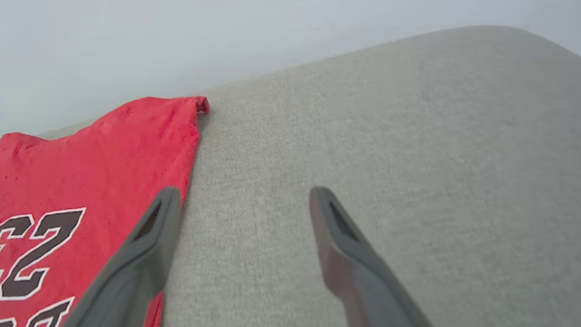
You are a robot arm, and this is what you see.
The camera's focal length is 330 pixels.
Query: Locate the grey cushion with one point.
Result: <418, 140>
